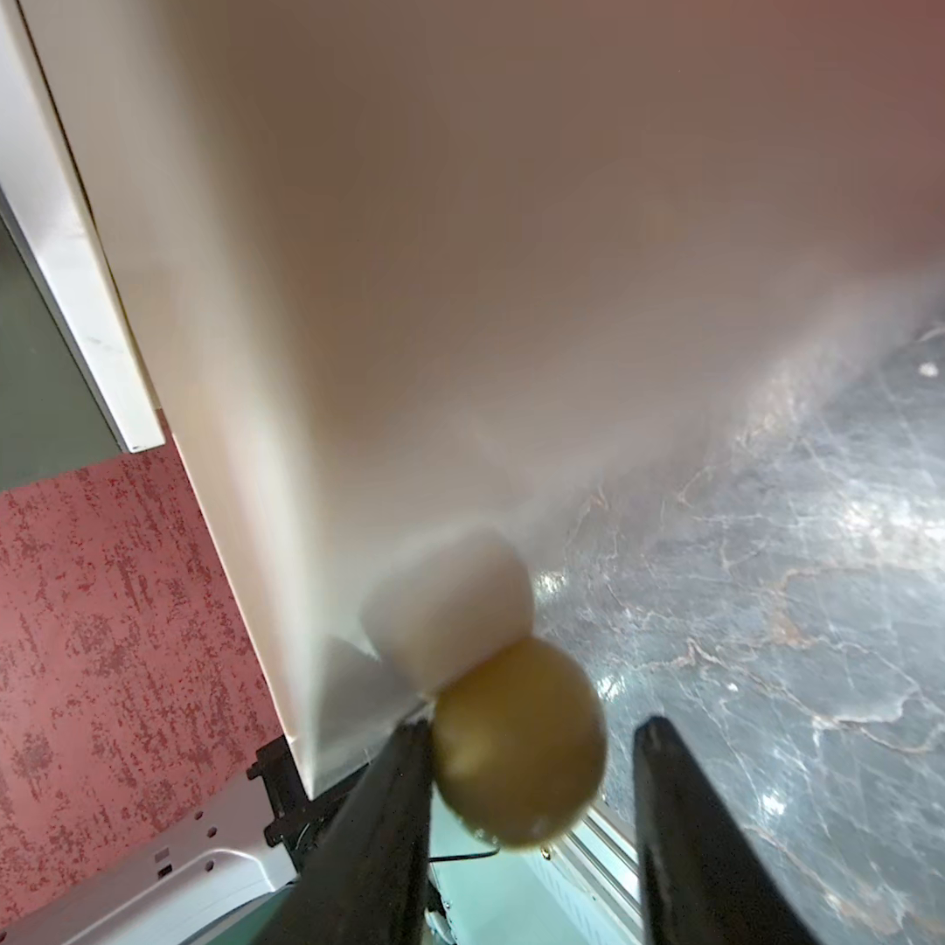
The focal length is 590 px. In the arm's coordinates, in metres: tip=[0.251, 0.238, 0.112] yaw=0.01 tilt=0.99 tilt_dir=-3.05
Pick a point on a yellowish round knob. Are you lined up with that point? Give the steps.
Yellowish round knob: pixel (518, 747)
Going straight down, the gripper lands at: (526, 755)
Error right in the picture: about 0.003 m
Error up in the picture: about 0.010 m
Picture right, in the arm's axes = (cos(yaw), sin(yaw)) = (cos(0.01), sin(0.01)) = (1.000, 0.010)
Picture up, in the arm's axes = (-sin(yaw), cos(yaw)) = (-0.010, 1.000)
Move = error right * picture right + error up * picture up = 0.003 * (1.000, 0.010) + 0.010 * (-0.010, 1.000) = (0.003, 0.010) m
New position = tip + move = (0.251, 0.238) + (0.003, 0.010) = (0.254, 0.248) m
Length of the move = sqrt(0.003^2 + 0.010^2) = 0.010 m
Lined up (within 0.02 m)? 0.010 < 0.02, so yes
